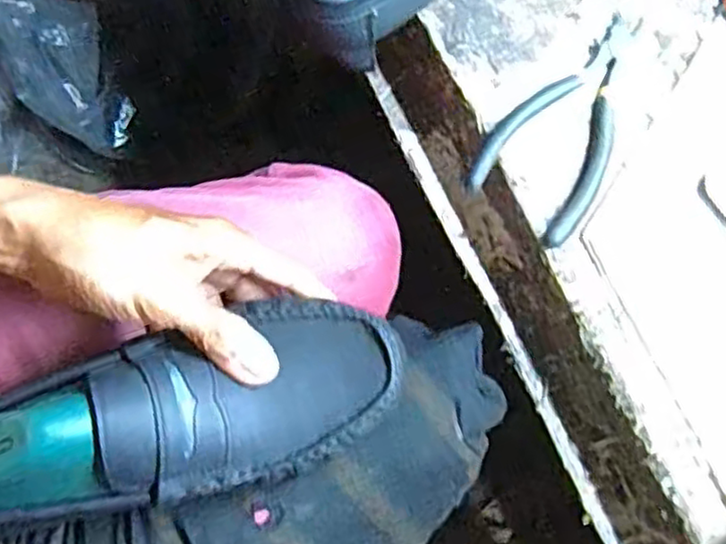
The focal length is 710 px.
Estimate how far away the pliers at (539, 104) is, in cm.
42.1
